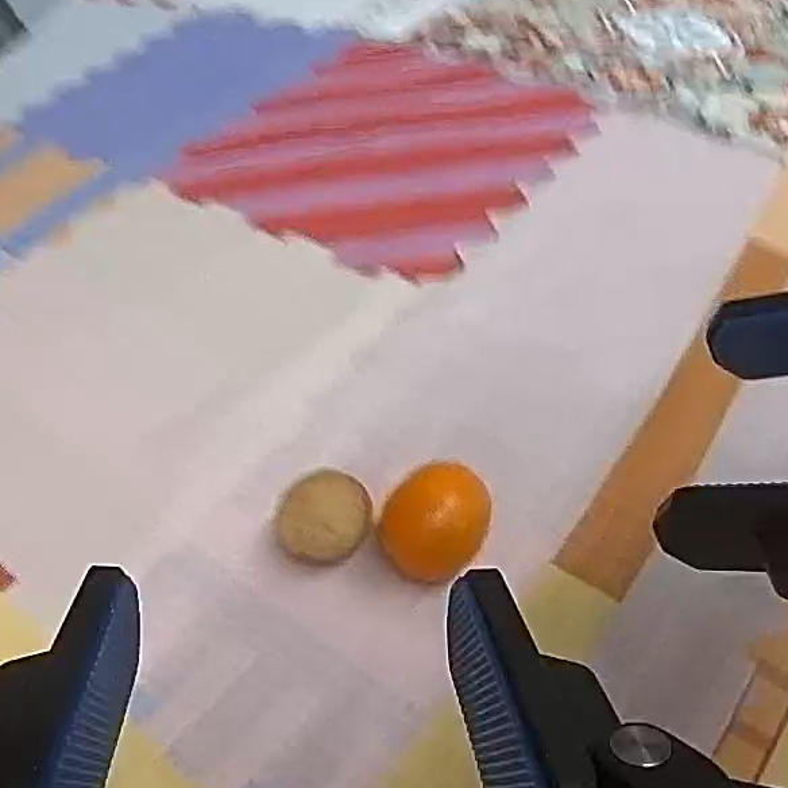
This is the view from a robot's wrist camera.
Determine the physical width of the small tan round fruit at (x=320, y=518). Measure in centimetres. Leave out the unit. Answer: 2.7
